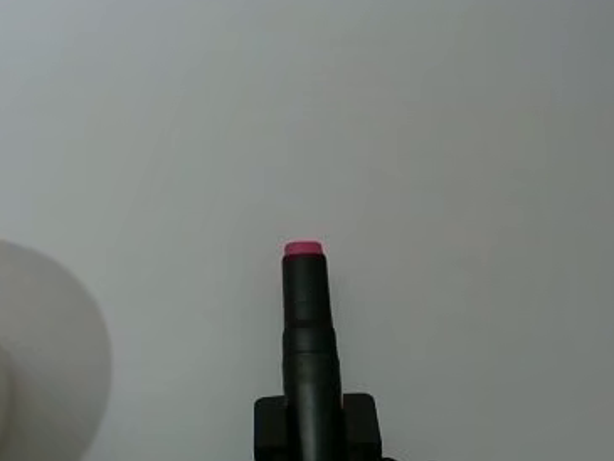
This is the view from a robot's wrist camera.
[request] As seen in the photo, which lies farther from the camera: the point at (153, 350) or the point at (335, 382)? Answer in a sentence.
[reply] The point at (153, 350) is further away.
[request] What's the as-the-crow-flies distance from the point at (335, 382) to the dark pen located at (312, 340)? No need to be exact. Tell me briefly.
[reply] Straight line: 12 millimetres.
[request] please estimate depth for the dark pen located at (312, 340)
No need to be exact. Tell me briefly.
[reply] 171 millimetres.
[request] How far does the camera sit from the point at (394, 91)? No need to be exact. Answer in a sentence.
[reply] Its depth is about 268 millimetres.
[request] Hey, which is nearer the camera, the point at (503, 133) or the point at (436, 268)? Answer in a sentence.
[reply] The point at (436, 268) is closer to the camera.
